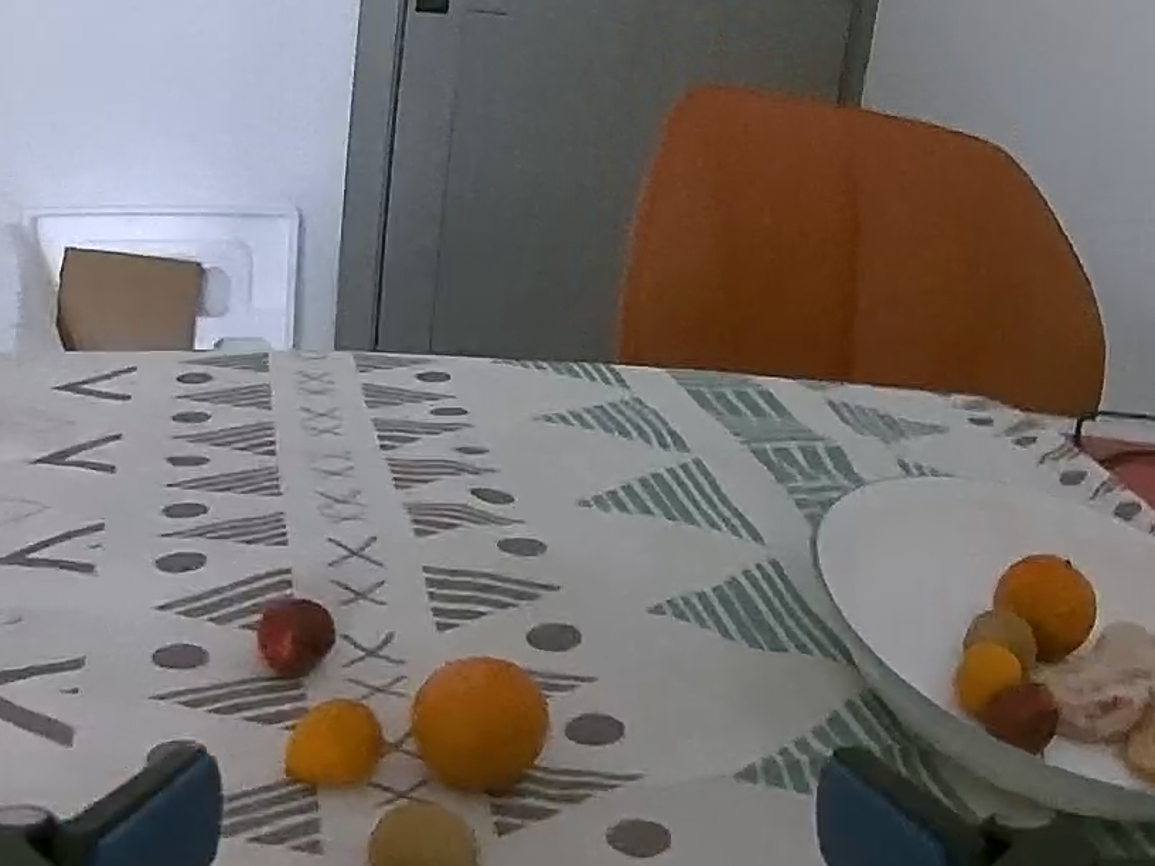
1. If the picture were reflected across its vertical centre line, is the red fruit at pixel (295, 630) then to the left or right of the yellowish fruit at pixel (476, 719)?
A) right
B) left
A)
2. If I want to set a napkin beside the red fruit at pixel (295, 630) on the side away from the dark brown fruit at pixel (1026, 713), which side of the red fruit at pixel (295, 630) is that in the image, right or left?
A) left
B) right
A)
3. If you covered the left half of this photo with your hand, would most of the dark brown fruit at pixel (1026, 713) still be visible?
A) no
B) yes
B)
